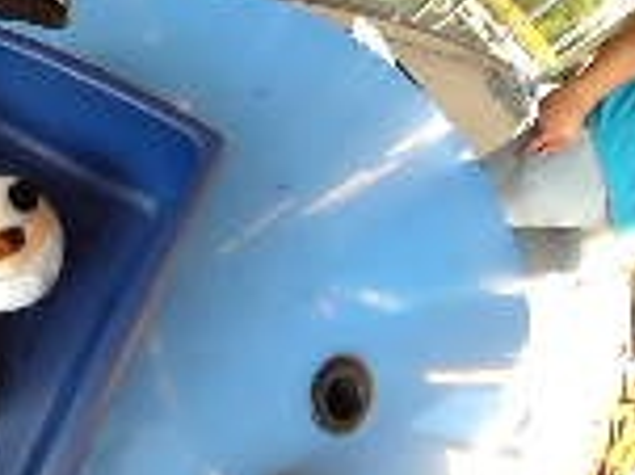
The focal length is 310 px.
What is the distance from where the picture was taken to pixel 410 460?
1.042 ft

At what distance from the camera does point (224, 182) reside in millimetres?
272

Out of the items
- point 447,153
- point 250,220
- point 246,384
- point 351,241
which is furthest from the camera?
point 447,153

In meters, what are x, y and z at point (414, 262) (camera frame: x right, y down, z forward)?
(0.118, 0.029, 0.393)

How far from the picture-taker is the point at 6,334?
13.4cm

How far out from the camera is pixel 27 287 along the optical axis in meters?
0.12

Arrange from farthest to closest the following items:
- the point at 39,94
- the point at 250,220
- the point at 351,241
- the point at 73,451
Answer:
1. the point at 351,241
2. the point at 250,220
3. the point at 39,94
4. the point at 73,451

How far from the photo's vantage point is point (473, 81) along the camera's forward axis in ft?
9.85

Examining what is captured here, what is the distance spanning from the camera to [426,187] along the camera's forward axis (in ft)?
1.51

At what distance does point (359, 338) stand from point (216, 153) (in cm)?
22.7

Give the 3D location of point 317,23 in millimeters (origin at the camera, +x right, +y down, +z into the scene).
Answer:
(22, -334, 455)

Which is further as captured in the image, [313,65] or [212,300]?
[313,65]

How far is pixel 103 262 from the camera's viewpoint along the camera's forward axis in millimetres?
189

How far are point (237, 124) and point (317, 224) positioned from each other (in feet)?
0.42

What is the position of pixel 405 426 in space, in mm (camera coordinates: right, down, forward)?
(109, 200, 323)

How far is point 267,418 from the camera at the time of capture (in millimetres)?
234

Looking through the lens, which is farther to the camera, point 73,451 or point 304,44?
point 304,44

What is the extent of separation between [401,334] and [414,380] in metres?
0.06

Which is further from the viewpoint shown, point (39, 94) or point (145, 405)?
point (145, 405)

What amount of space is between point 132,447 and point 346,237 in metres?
0.27

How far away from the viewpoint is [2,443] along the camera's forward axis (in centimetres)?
11.0

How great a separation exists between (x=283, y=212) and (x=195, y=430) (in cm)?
20.1

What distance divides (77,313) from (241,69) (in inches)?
11.90
